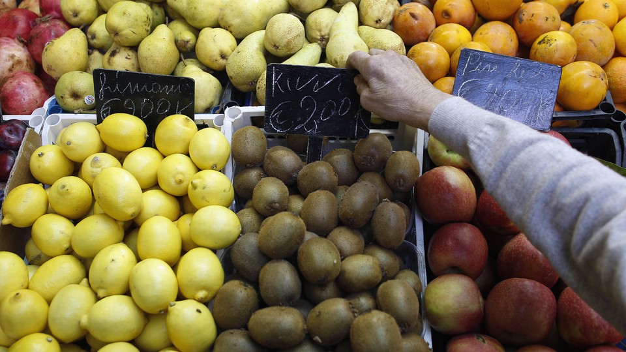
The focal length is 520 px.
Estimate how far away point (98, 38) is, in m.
0.909
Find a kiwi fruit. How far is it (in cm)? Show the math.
Location: (235, 304)
Edges: (220, 328), (247, 283)
Size in the image = sqrt((247 - 220)**2 + (328 - 283)**2) = 52 px
Actual size ~ 5.5 cm
Depth = focal length * actual size / size in the image = 520 * 5.5 / 52 = 55.0 cm
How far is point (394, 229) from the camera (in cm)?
59.5
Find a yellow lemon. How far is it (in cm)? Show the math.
Location: (114, 319)
Edges: (80, 321), (145, 317)
Size in the image = sqrt((145 - 80)**2 + (321 - 317)**2) = 65 px
Actual size ~ 6.8 cm
Depth = focal length * actual size / size in the image = 520 * 6.8 / 65 = 54.4 cm
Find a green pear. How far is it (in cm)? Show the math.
Location: (295, 58)
Edges: (256, 92), (319, 45)
Size in the image = sqrt((319 - 256)**2 + (92 - 45)**2) = 79 px
Actual size ~ 12.5 cm
Depth = focal length * actual size / size in the image = 520 * 12.5 / 79 = 82.3 cm
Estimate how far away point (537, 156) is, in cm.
43.2
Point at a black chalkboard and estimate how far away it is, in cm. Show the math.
Location: (509, 85)
Edges: (457, 68), (555, 102)
Size in the image = sqrt((555 - 457)**2 + (102 - 68)**2) = 104 px
Actual size ~ 14.1 cm
Depth = focal length * actual size / size in the image = 520 * 14.1 / 104 = 70.5 cm
